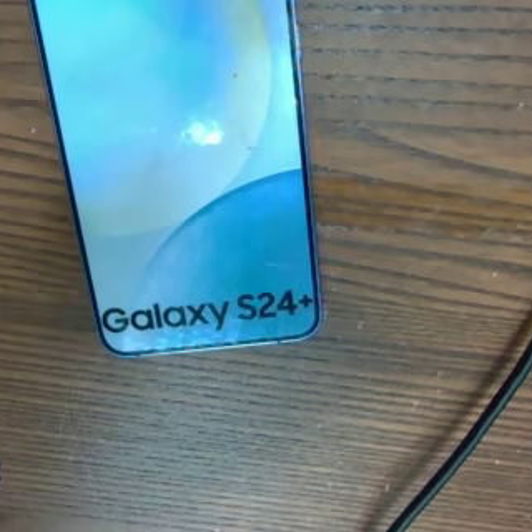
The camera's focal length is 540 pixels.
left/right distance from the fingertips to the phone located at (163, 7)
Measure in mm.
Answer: It's 25 mm left.
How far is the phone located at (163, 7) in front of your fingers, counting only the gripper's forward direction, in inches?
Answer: About 3.7 in.
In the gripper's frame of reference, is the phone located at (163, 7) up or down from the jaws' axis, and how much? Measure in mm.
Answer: It's 62 mm up in the gripper's frame.
